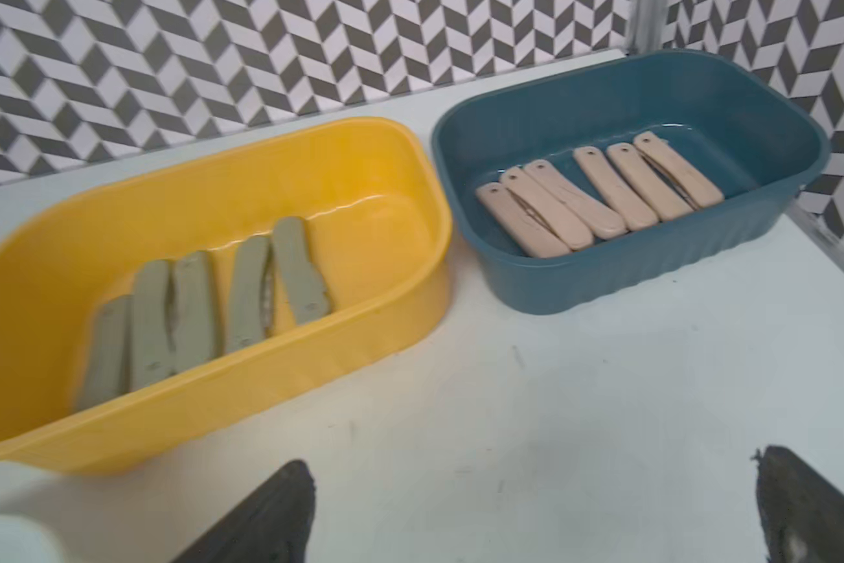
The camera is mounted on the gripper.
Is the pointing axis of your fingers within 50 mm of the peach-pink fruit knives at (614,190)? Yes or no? No
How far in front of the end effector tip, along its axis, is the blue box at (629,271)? About 162 mm
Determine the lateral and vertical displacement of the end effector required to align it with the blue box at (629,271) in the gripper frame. Right: 79 mm, down: 53 mm
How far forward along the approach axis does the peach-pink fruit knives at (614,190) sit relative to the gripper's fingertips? About 244 mm
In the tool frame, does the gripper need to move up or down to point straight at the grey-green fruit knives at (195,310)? Down
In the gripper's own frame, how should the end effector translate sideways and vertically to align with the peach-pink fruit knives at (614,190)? Right: 89 mm, down: 38 mm
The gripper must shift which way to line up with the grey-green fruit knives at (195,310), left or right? Left
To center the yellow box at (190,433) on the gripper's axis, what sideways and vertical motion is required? Left: 159 mm, down: 102 mm
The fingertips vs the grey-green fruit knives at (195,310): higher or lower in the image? Lower
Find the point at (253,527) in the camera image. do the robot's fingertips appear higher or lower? Higher
